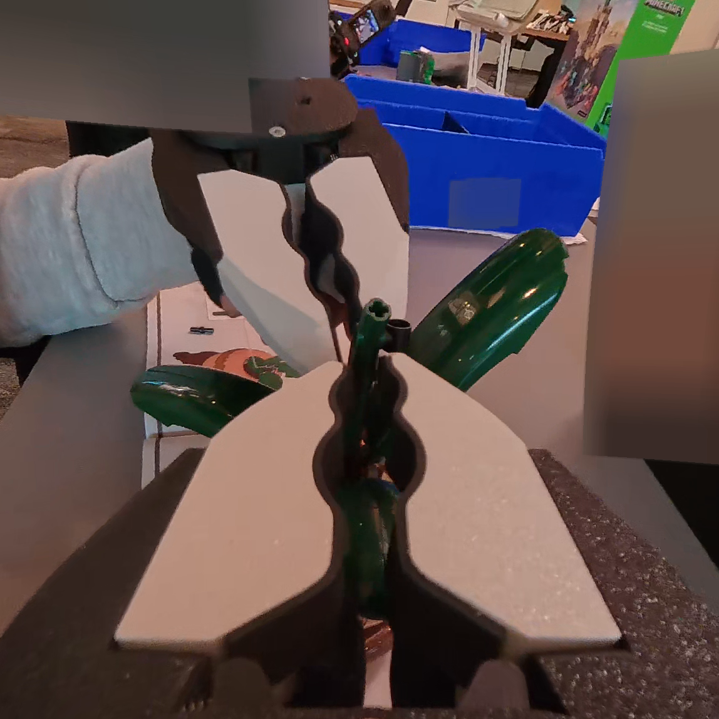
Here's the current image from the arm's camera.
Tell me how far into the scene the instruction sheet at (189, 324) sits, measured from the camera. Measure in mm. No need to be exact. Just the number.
373
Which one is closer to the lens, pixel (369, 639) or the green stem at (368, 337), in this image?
green stem at (368, 337)
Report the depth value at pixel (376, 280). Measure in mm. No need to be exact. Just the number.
164
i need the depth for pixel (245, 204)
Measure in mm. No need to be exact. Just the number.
178
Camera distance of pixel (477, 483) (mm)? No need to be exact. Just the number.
84
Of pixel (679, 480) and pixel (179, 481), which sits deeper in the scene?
pixel (679, 480)
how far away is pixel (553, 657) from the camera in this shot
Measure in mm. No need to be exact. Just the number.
58
